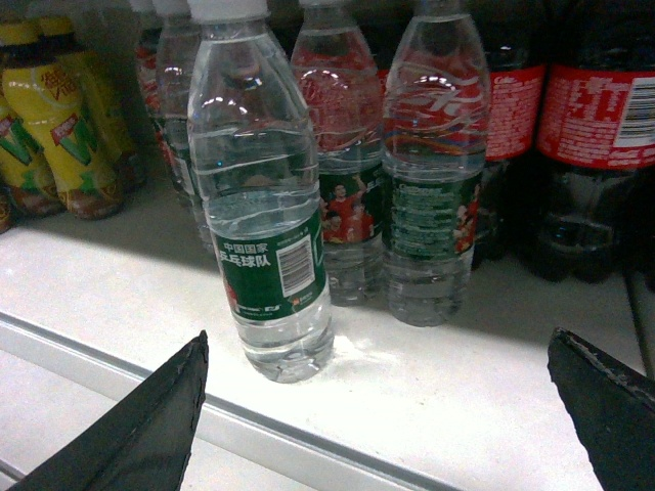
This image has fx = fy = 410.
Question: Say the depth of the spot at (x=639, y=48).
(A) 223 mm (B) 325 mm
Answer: A

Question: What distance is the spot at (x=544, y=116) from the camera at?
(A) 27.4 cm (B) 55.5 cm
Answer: A

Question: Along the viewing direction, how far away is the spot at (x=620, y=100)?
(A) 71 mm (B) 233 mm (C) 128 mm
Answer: B

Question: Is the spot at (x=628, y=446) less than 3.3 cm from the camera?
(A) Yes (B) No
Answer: B

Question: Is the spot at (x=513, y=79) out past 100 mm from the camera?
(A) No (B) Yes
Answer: B

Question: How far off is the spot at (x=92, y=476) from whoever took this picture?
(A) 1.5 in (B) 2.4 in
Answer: B

